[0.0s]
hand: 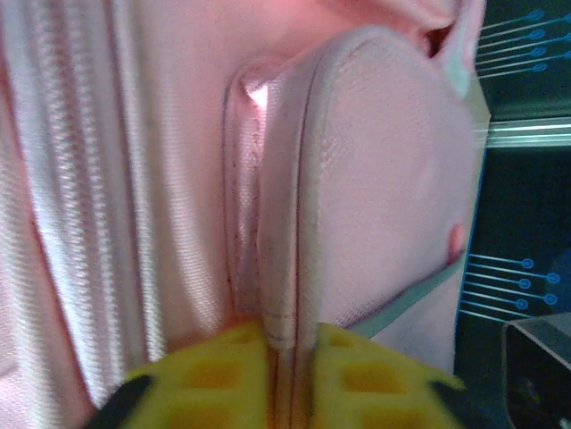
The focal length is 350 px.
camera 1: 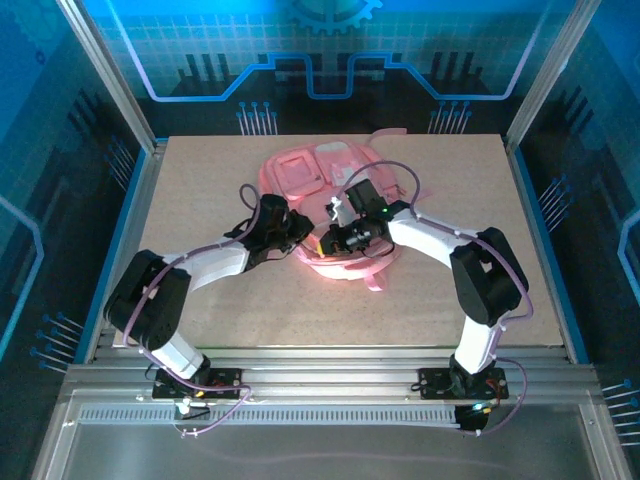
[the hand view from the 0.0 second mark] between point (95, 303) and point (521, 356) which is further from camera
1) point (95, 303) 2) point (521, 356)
2

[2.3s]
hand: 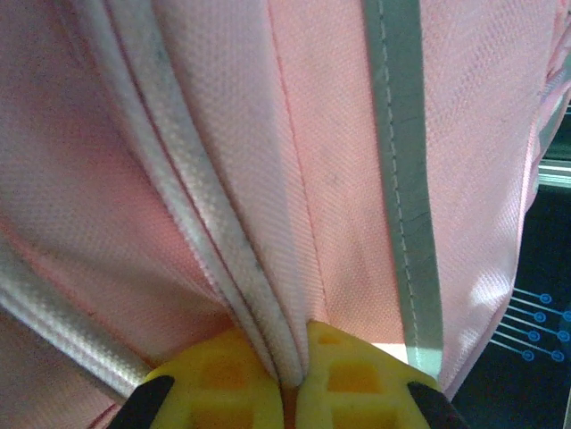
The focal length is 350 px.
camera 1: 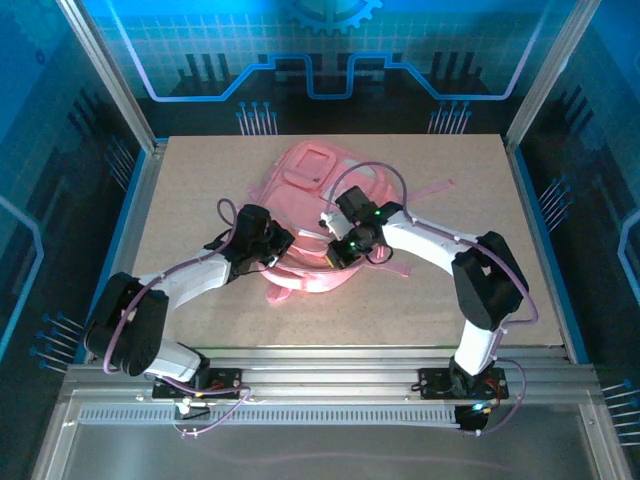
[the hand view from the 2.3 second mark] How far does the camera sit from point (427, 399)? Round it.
6 cm.

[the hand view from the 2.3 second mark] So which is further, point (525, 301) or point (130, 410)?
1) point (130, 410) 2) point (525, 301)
2

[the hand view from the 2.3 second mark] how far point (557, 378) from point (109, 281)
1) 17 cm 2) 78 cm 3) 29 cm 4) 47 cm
2

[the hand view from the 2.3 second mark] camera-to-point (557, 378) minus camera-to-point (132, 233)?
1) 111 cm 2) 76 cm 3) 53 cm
3

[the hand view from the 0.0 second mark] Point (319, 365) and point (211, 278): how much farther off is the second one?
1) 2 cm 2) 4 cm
1

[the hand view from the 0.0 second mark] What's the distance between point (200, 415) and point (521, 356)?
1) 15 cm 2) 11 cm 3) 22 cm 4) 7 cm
2

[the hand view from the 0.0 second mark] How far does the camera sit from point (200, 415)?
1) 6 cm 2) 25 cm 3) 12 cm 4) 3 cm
1

